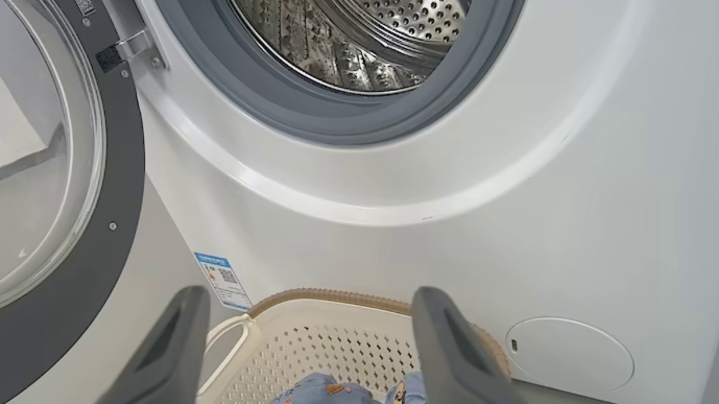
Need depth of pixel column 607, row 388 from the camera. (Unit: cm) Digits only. 46.8
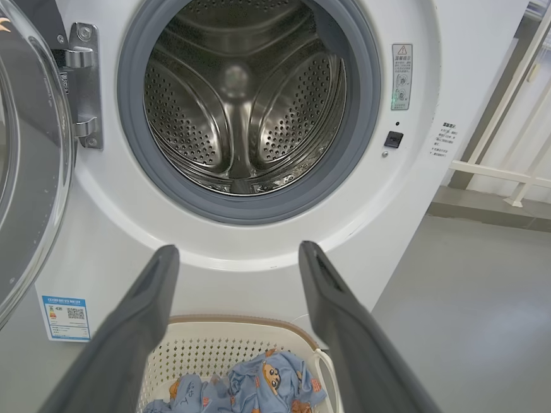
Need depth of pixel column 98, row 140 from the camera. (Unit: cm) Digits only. 34.2
